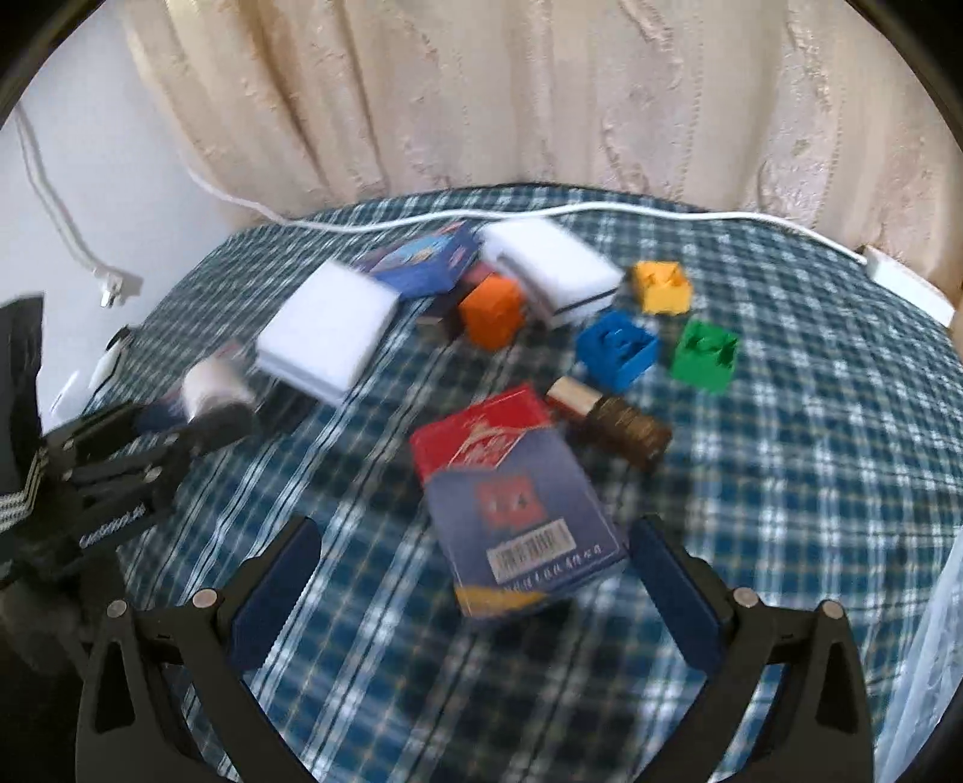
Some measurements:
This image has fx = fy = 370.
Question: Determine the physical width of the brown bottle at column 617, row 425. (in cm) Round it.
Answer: That'd be about 2 centimeters.

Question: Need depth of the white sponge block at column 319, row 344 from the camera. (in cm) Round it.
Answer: The white sponge block at column 319, row 344 sits about 19 centimeters away.

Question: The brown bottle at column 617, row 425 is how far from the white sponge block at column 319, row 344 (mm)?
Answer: About 156 millimeters.

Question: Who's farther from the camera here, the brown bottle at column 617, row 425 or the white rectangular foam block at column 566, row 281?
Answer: That would be the white rectangular foam block.

